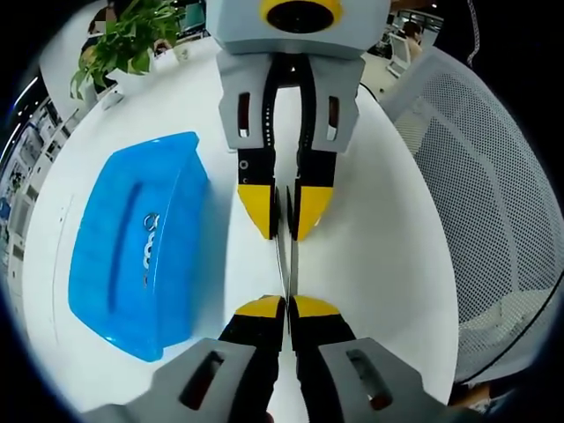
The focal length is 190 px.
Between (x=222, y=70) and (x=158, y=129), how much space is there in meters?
0.223

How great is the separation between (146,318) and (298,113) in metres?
0.285

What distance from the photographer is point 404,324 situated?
0.107 metres

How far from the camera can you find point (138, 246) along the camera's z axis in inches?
5.29

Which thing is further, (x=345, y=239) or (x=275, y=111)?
(x=275, y=111)

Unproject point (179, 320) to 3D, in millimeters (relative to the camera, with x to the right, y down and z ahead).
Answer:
(-72, 73, 95)

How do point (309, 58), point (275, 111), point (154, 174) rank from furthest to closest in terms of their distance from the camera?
point (275, 111), point (154, 174), point (309, 58)

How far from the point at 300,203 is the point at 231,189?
3.07 inches

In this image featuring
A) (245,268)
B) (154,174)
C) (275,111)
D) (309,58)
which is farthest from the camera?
(275,111)

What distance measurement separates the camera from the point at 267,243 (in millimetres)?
142

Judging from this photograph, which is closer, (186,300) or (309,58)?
(309,58)

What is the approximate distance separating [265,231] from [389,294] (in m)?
0.110

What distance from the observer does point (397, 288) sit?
0.402 ft

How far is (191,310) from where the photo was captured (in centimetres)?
11.5

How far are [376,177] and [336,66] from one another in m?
0.126

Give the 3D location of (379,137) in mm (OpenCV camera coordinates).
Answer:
(122, -97, 206)

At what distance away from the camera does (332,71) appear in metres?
0.079

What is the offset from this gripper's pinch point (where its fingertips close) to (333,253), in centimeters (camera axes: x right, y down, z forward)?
(3.3, -2.7, 2.3)

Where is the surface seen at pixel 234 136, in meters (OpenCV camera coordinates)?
(-0.030, -0.044, 0.100)

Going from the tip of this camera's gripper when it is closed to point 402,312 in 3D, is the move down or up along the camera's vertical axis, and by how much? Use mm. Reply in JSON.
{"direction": "down", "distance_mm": 23}

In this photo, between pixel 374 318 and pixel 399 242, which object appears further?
pixel 399 242

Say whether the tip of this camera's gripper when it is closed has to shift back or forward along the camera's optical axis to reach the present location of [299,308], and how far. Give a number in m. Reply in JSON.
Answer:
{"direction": "back", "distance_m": 0.027}

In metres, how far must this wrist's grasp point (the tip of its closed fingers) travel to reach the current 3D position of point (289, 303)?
0.003

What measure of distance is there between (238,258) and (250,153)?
0.078 meters

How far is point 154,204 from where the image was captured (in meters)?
0.156

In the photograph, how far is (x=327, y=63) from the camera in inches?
2.99

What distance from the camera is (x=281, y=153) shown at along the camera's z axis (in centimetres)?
18.6
